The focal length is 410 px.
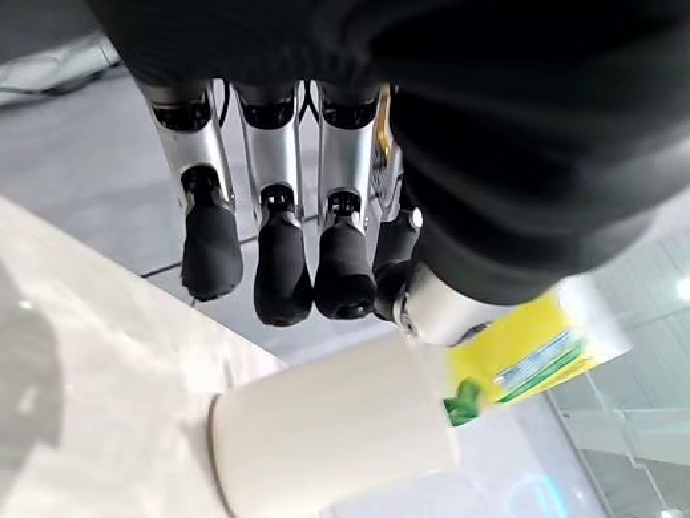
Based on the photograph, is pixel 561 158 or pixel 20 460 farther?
pixel 20 460

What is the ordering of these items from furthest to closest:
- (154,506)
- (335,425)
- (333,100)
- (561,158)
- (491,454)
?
1. (491,454)
2. (335,425)
3. (154,506)
4. (333,100)
5. (561,158)

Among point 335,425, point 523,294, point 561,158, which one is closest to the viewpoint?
point 561,158

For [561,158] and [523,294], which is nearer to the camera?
[561,158]

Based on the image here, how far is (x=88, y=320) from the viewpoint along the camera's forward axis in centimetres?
17.2

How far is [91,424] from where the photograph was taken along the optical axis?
15.0 cm

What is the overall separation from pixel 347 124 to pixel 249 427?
0.19 m

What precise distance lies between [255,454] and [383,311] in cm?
16.2

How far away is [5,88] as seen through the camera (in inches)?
27.98

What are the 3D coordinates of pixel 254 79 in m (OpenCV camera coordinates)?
(-0.017, -0.033, 0.075)

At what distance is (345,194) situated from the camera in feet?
0.46

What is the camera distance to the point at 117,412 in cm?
17.1

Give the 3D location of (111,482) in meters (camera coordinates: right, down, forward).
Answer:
(-0.087, 0.084, 0.151)

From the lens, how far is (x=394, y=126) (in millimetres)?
73

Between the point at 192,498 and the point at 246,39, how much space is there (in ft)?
0.72

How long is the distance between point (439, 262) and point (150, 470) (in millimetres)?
166

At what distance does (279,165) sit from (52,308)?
0.10m

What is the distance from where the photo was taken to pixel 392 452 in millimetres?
236

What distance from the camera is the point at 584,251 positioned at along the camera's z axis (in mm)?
68

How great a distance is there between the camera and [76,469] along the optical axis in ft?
0.45

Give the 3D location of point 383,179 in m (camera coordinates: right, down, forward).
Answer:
(0.014, -0.029, 0.152)

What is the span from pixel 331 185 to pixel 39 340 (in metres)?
0.11
